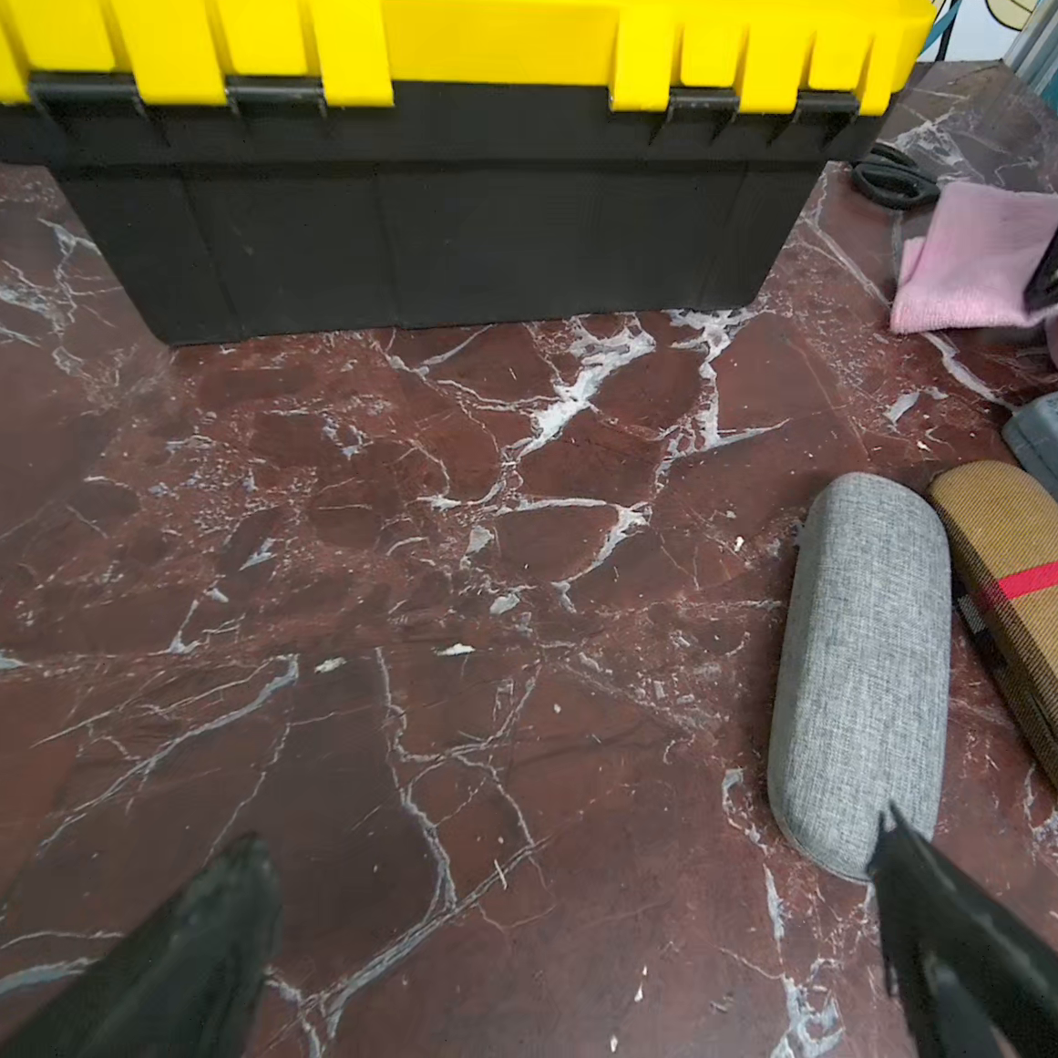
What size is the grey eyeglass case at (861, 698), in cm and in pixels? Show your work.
Physical span ≈ 16.0 cm
Edges: (843, 878), (885, 479)
Span in pixels = √((885 - 843)² + (878 - 479)²) = 401 px
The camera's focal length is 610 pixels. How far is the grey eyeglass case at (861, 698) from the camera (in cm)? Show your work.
Depth = focal length · physical span / span in pixels = 610 · 16.0 / 401 = 24.3 cm
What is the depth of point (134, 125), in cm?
20.5
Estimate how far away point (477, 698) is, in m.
0.25
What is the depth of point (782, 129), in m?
0.26
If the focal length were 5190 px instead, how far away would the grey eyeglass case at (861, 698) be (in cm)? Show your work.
Depth = focal length · physical span / span in pixels = 5190 · 16.0 / 401 = 207.1 cm
